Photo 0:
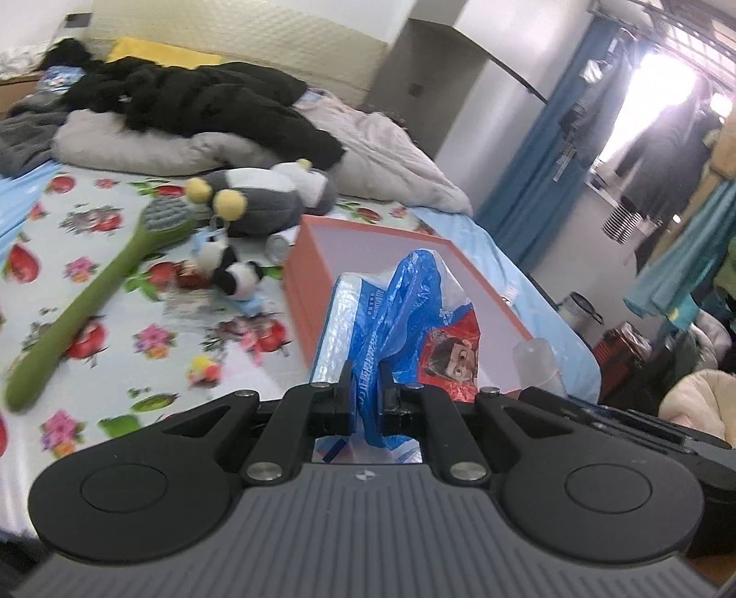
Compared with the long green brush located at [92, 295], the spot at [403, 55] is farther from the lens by 63.0 inches.
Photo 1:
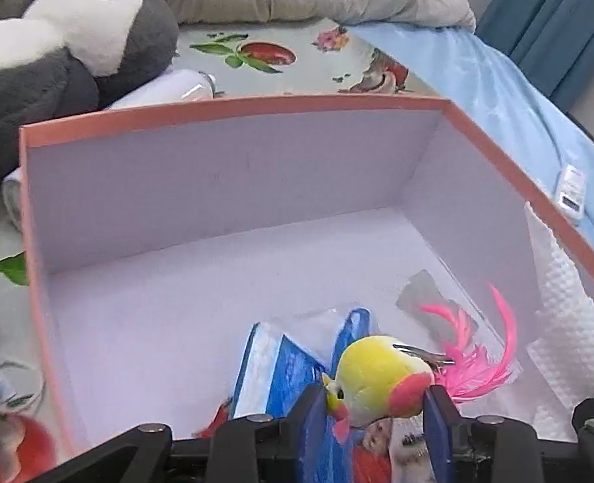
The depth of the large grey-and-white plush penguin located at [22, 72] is 12.0 inches.
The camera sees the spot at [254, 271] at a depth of 14.0 inches.
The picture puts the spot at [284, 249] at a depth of 14.8 inches.
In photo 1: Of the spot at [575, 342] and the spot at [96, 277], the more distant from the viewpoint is the spot at [96, 277].
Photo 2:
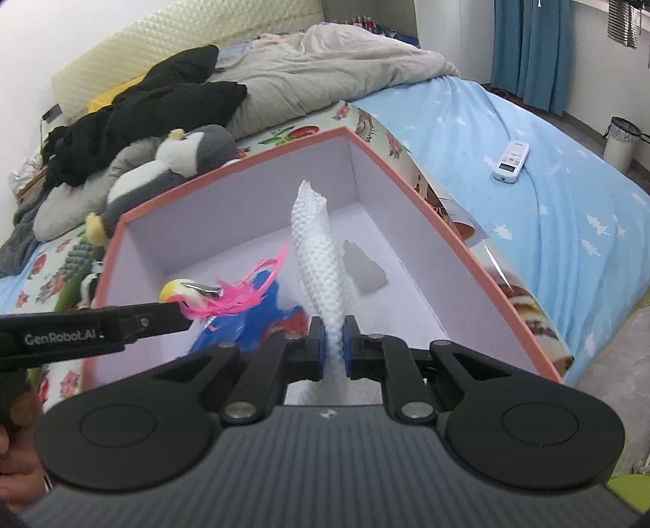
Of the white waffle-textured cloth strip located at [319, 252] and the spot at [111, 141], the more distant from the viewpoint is the spot at [111, 141].
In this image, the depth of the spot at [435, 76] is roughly 29.6 inches.
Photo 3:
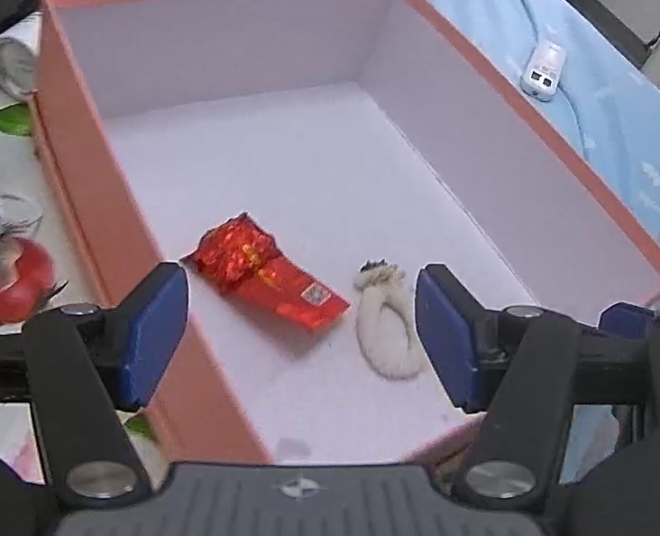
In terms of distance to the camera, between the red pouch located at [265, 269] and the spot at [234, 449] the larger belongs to the red pouch located at [265, 269].
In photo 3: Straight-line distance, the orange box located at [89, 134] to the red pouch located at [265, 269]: 6.1 inches.
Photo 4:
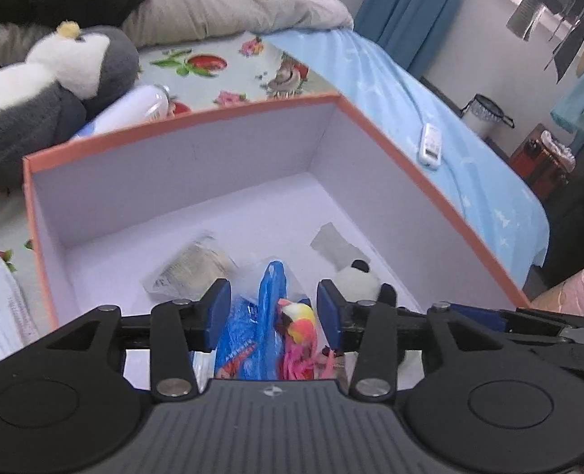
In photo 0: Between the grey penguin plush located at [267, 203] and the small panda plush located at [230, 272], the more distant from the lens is the grey penguin plush.
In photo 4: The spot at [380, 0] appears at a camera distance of 74.6 inches.
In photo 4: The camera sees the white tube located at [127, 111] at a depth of 12.7 inches.
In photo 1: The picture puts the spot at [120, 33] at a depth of 14.9 inches.
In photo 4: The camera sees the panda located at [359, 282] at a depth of 11.0 inches.
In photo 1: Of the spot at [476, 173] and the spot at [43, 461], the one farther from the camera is the spot at [476, 173].
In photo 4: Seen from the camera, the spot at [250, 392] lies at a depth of 2.4 inches.
